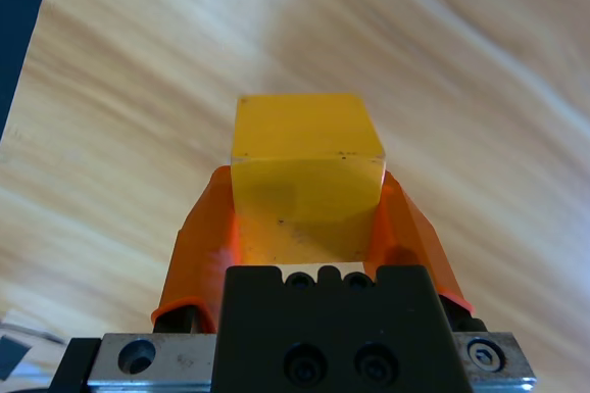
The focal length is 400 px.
6.1 centimetres wide hole, the yellow cube @ (x=306, y=168) pass or not
Yes or no? Answer: Yes.
